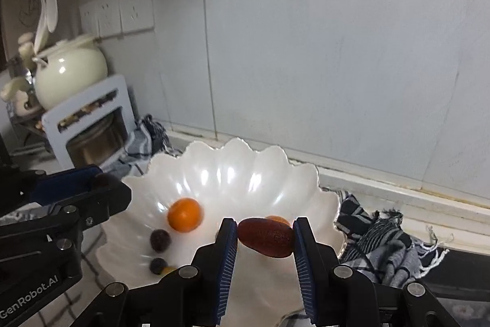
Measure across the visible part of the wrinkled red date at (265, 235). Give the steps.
Actual span ~ 1.8 cm
Edge pixels: (261, 253), (270, 219)
Span in the image = sqrt((270 - 261)**2 + (253 - 219)**2) = 35 px
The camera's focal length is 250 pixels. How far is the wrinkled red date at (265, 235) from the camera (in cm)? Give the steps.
Distance = focal length * actual span / span in the image = 250 * 1.8 / 35 = 12.9 cm
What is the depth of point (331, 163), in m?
0.358
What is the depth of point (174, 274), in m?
0.075
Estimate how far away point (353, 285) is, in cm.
6.9
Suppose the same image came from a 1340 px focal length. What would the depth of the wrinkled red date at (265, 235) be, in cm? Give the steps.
Distance = focal length * actual span / span in the image = 1340 * 1.8 / 35 = 68.9 cm
